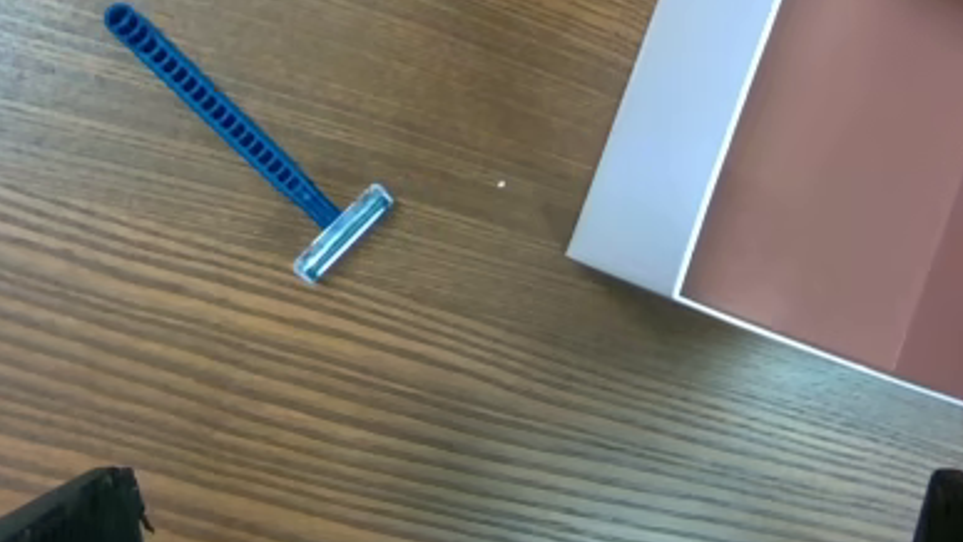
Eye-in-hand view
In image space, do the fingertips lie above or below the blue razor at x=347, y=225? In the picture, the fingertips are below the blue razor at x=347, y=225.
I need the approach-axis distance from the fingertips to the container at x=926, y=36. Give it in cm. The forward offset of the container at x=926, y=36 from the gripper's fingertips along the approach axis is 31.5 centimetres.
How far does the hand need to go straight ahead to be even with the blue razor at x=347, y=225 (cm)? Looking down the gripper's axis, the fingertips are behind the blue razor at x=347, y=225 by 19.6 centimetres.
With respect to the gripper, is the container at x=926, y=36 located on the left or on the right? Relative to the end effector, the container at x=926, y=36 falls on the right.
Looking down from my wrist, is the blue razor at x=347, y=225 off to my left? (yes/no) Yes.
